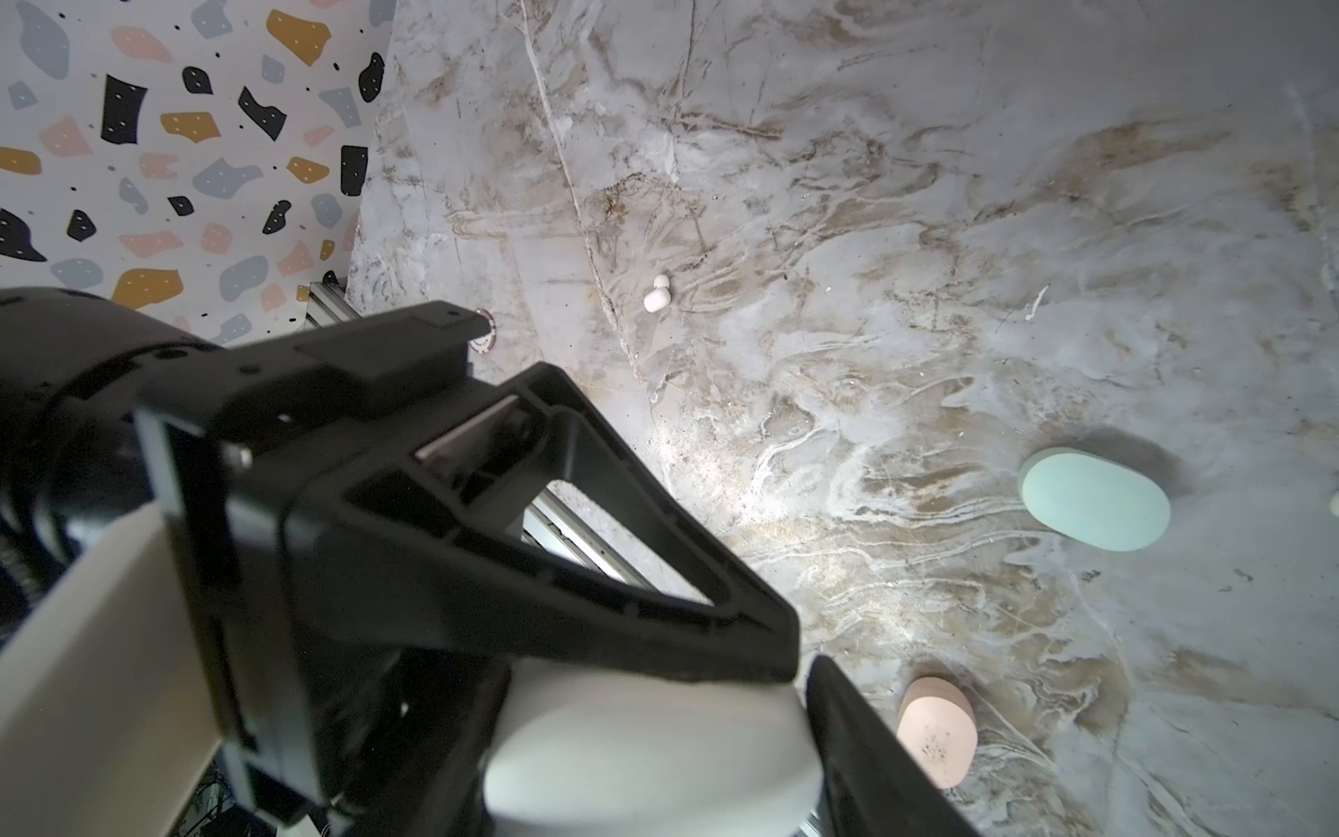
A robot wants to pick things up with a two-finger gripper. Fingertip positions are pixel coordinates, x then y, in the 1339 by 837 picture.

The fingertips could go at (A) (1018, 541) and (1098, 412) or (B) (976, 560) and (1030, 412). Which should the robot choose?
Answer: A

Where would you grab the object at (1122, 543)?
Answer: [[1056, 544], [1105, 432]]

